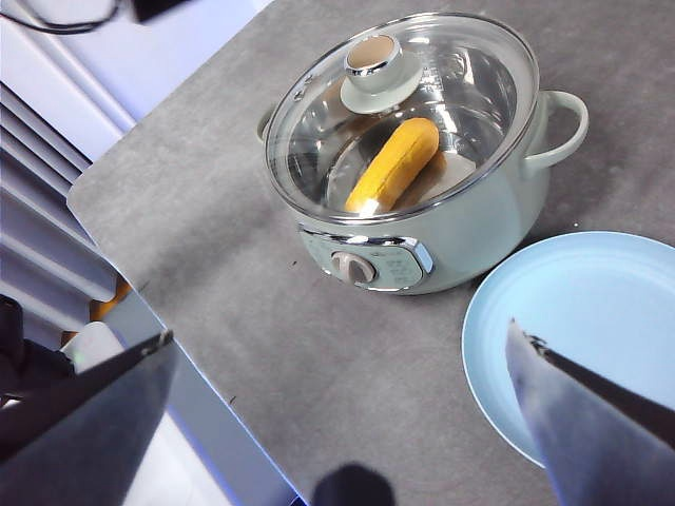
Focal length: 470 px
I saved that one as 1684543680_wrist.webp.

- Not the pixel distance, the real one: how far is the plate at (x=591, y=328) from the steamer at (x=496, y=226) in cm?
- About 11.2 centimeters
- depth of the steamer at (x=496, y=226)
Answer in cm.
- About 38.0 centimeters
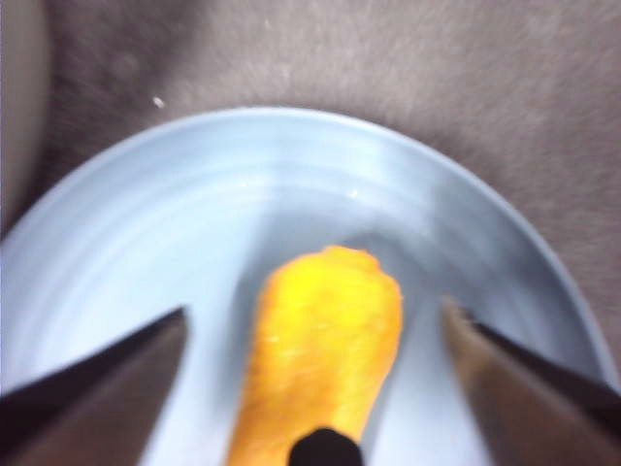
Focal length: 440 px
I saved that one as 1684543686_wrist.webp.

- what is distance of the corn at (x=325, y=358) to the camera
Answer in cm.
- About 11.0 centimeters
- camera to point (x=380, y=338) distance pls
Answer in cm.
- About 11.4 centimeters
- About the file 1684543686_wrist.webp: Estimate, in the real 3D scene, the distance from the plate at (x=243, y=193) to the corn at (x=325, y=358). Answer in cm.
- About 6.6 centimeters
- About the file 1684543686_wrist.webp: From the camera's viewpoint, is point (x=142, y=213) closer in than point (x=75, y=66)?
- Yes
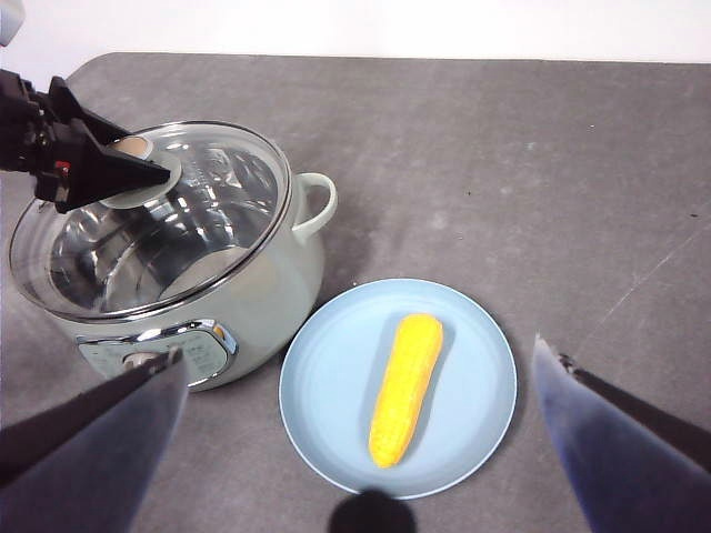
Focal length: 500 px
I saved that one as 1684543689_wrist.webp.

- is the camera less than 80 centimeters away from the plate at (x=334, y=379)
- Yes
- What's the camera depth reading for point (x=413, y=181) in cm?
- About 60.6 centimeters
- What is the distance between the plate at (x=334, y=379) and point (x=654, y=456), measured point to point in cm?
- About 37.6 centimeters
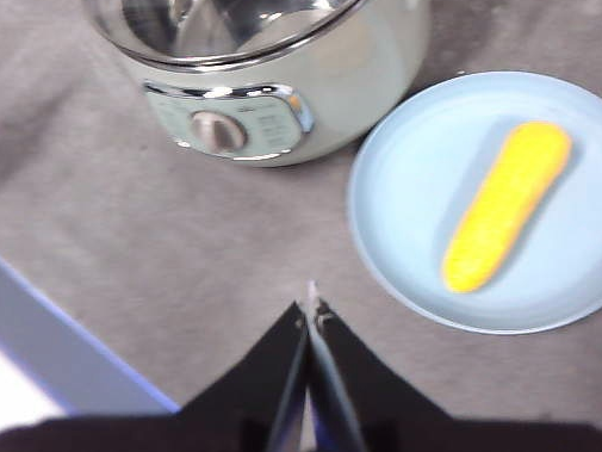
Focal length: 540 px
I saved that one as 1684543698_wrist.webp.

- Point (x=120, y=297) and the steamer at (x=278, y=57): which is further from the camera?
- Point (x=120, y=297)
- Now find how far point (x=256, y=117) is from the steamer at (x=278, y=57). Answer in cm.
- About 4.6 centimeters
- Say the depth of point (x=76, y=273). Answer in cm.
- About 45.6 centimeters
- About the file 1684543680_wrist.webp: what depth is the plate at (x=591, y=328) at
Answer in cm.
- About 38.2 centimeters
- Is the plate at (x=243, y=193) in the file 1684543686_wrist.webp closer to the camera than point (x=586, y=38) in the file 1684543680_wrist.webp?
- Yes
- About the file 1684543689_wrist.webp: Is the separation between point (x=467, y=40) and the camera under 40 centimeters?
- No
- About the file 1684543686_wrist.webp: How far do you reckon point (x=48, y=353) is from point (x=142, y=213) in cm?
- About 5.9 centimeters
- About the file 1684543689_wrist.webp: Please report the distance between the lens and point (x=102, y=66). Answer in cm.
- About 94.2 centimeters
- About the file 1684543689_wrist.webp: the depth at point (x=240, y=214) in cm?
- About 54.4 centimeters
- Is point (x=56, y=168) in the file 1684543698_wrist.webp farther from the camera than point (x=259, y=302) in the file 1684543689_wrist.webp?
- Yes
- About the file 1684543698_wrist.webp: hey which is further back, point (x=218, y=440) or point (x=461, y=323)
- Point (x=461, y=323)
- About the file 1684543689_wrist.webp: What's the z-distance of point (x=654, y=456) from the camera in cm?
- About 8.8 centimeters
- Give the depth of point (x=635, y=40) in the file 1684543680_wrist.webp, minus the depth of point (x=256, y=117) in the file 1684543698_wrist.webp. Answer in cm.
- 17.2 centimeters
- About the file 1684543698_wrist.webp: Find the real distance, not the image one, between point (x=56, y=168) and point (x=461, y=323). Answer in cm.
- About 39.1 centimeters
